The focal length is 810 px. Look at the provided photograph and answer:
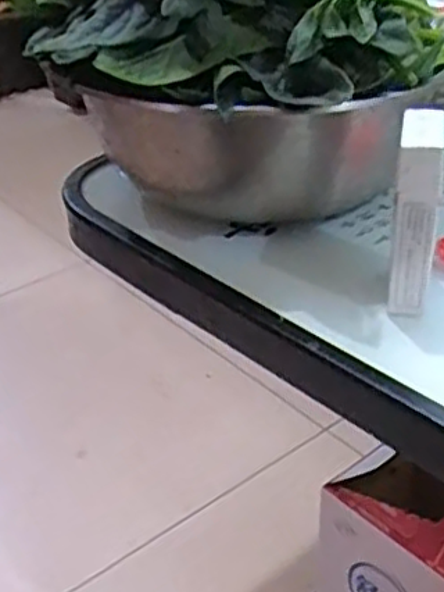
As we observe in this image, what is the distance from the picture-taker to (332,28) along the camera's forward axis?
43.3 centimetres

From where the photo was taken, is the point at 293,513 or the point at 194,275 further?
the point at 293,513

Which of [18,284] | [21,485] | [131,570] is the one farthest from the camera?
[18,284]

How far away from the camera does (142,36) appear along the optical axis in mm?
459

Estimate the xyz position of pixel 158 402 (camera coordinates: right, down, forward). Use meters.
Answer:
(-0.088, 0.150, 1.144)

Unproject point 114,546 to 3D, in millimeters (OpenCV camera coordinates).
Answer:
(-123, 286, 925)

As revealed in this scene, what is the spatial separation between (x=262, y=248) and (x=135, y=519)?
0.54m

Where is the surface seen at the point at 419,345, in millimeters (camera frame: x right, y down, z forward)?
(105, 26, 426)

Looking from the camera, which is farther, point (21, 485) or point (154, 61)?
point (21, 485)

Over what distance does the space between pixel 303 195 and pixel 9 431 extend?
0.72 metres

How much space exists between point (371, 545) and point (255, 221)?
1.021 ft

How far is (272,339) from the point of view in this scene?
436mm

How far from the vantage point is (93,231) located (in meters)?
0.57

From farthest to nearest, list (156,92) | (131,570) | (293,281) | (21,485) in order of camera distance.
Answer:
1. (21,485)
2. (131,570)
3. (293,281)
4. (156,92)

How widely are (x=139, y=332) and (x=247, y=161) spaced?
0.82m

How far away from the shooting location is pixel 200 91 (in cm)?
45.0

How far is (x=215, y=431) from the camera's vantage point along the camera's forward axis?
1092 mm

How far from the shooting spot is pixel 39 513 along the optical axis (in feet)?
3.21

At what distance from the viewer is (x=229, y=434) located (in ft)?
3.56

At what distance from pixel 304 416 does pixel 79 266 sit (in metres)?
0.58

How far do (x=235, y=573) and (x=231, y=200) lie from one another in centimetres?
50.7
